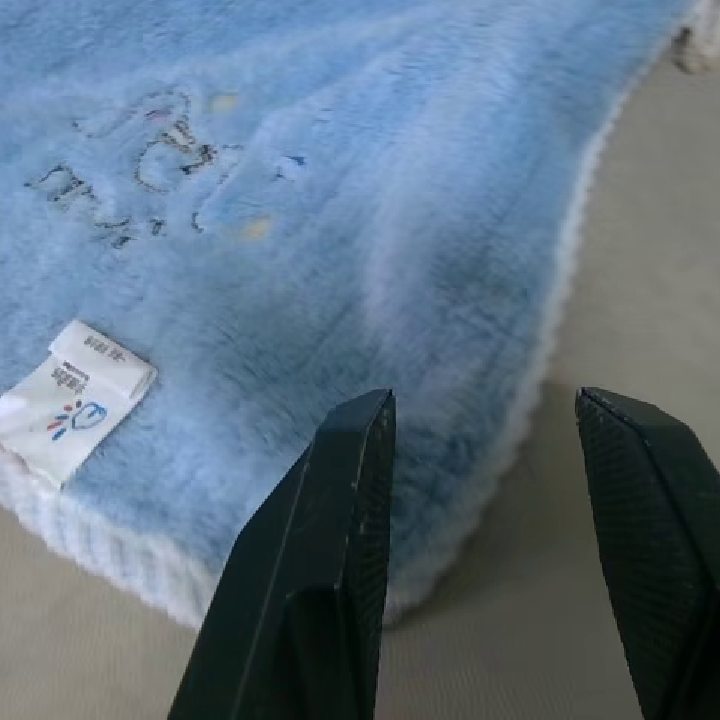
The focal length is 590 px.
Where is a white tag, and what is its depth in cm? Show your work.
Pixel: (71, 399)
Edge pixels: (19, 455), (118, 345)
Span in the image = √((118 − 19)² + (455 − 345)²) = 148 px
Physical span ≈ 2.6 cm
Depth = focal length × physical span ÷ span in the image = 590 × 2.6 ÷ 148 = 10.4 cm
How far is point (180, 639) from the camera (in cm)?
9.8
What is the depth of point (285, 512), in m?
0.070
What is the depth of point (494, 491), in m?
0.099
